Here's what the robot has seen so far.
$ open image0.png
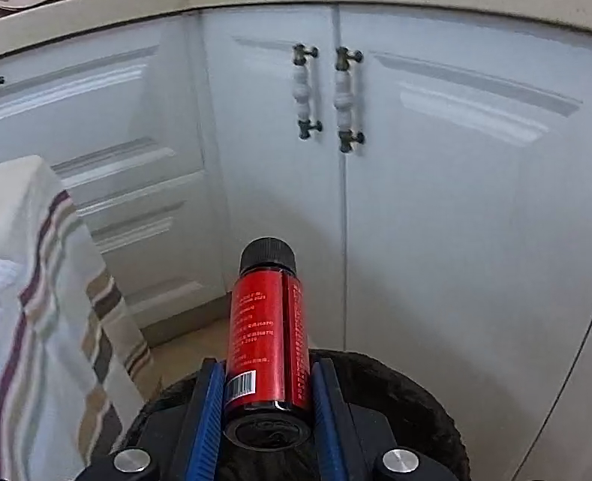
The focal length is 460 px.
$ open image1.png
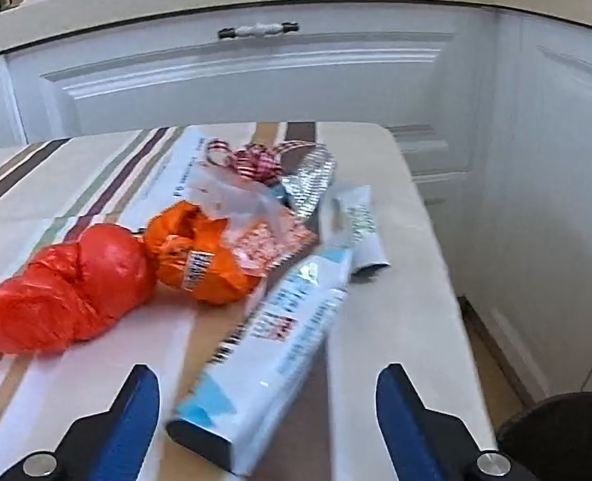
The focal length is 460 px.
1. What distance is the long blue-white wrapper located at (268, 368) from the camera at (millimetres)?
Approx. 152 mm.
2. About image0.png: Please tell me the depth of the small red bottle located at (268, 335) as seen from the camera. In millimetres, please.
Approx. 124 mm.
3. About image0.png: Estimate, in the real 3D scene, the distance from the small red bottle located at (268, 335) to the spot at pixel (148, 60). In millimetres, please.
Approx. 756 mm.
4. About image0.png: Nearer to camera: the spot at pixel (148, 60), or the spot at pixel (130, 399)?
The spot at pixel (130, 399).
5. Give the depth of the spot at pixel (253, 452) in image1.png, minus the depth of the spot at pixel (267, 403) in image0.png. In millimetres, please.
38 mm.
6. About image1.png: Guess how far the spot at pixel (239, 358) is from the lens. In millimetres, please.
Approx. 158 mm.
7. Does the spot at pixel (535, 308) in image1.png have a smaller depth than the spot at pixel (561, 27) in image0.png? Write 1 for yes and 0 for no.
0
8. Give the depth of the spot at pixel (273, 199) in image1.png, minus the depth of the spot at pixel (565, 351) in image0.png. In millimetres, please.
-95 mm.
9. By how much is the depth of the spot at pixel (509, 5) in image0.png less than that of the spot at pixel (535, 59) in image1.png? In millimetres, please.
357 mm.
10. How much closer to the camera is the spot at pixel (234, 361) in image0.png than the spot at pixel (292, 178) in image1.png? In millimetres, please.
161 mm.
